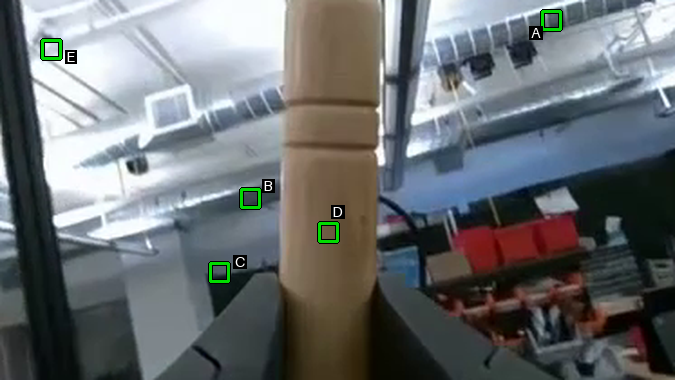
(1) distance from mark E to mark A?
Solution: approximately 11.1 ft
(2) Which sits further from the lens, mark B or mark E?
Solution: mark B
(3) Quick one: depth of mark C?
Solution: approximately 16.3 ft
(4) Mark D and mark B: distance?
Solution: approximately 16.7 ft
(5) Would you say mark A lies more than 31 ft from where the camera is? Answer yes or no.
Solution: no
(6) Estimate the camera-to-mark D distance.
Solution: approximately 0.3 ft
